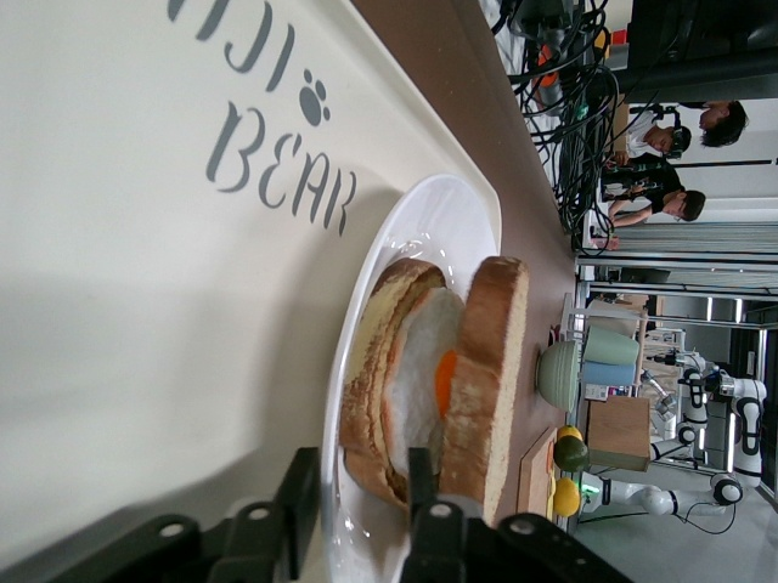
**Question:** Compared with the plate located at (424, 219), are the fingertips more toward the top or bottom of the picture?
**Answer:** bottom

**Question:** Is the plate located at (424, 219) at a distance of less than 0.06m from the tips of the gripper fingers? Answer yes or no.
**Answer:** no

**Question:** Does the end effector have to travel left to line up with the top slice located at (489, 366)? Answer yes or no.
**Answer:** no

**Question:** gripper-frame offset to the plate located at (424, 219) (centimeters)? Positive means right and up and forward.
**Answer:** 3, 9, 7

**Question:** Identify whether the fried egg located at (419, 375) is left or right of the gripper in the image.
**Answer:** right

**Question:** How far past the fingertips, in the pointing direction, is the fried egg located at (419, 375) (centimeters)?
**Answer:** 4

